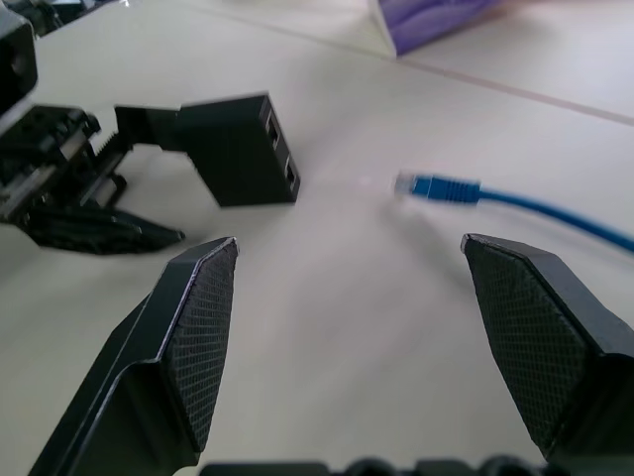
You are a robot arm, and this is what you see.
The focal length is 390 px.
The spot at (x=357, y=68) has a depth from the camera of 29.9 cm.
From the lens, the spot at (x=452, y=95) is about 24.5 cm away.
Measured from the camera, the spot at (x=169, y=244) is 19.2 cm away.
The straight-line distance between the spot at (x=357, y=68) and the spot at (x=18, y=95) is 21.9 cm.
